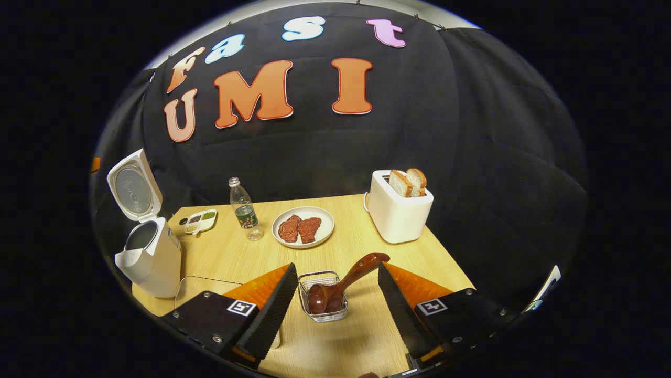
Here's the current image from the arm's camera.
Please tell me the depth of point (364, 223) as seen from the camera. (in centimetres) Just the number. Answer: 54.6
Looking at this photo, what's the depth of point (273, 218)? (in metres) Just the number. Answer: 0.591
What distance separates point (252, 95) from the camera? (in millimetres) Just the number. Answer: 511
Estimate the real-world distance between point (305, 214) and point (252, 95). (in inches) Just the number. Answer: 23.2
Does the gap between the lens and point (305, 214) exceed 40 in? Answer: nope
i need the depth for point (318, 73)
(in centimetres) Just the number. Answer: 49.6
